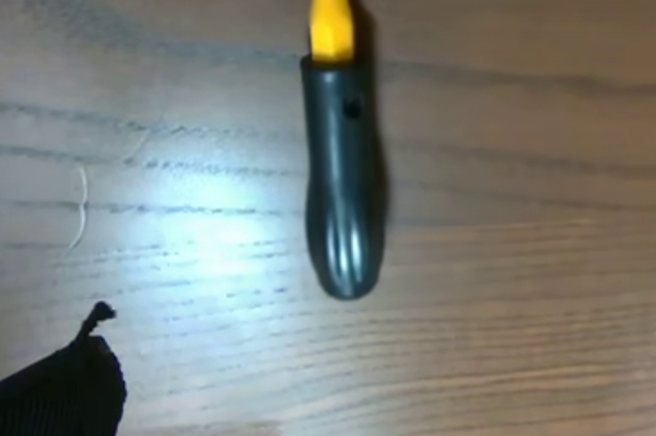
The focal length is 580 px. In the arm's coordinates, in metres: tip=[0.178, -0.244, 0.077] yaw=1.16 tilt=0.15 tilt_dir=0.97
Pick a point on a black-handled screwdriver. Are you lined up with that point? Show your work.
Black-handled screwdriver: at (339, 193)
Going straight down, the gripper lands at: (355, 181)
Error right in the picture ~ -0.005 m
Error up in the picture ~ -0.003 m
Picture right, in the arm's axes = (cos(yaw), sin(yaw)) = (cos(1.16), sin(1.16)) = (0.399, 0.917)
Picture up, in the arm's axes = (-sin(yaw), cos(yaw)) = (-0.917, 0.399)
Move = error right * picture right + error up * picture up = -0.005 * (0.399, 0.917) + (-0.003) * (-0.917, 0.399) = (0.001, -0.006) m
New position = tip + move = (0.178, -0.244) + (0.001, -0.006) = (0.179, -0.250) m
Distance to move = sqrt(0.001**2 + (-0.006)**2) = 0.006 m
Lined up (within 0.02 m)? 0.006 < 0.02, so yes
